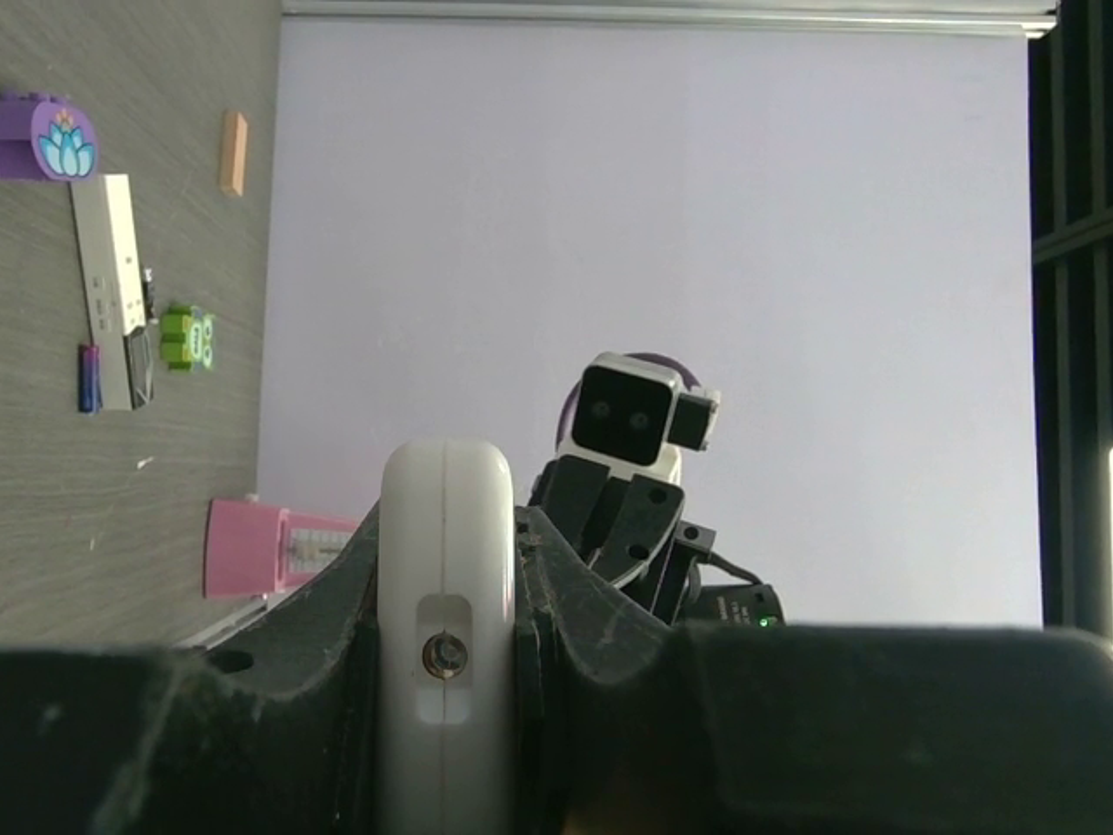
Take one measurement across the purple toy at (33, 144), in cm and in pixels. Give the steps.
Physical size ≈ 4.2 cm
Opposite edges: (33, 93), (33, 180)
Apparent size = 180 - 93 = 87 px
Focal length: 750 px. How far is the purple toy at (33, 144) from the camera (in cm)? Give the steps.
Distance from the camera = focal length · physical size / apparent size = 750 · 4.2 / 87 = 36.2 cm
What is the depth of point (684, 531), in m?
0.317
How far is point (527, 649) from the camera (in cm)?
8.7
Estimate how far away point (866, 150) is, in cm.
91.0
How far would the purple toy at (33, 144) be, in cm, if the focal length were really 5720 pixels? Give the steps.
Distance from the camera = focal length · physical size / apparent size = 5720 · 4.2 / 87 = 276.1 cm
